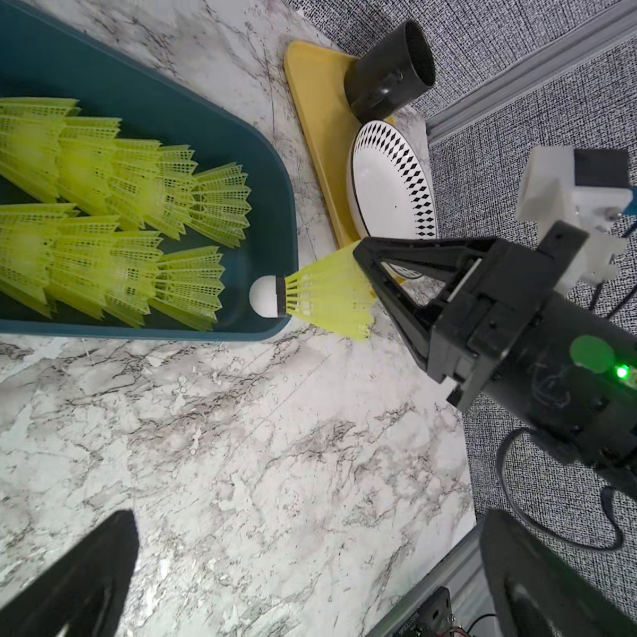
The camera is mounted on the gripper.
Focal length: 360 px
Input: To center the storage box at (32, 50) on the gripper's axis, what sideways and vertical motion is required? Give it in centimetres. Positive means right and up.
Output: [-15.5, 12.7]
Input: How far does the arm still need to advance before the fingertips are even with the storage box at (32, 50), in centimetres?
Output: 18.6
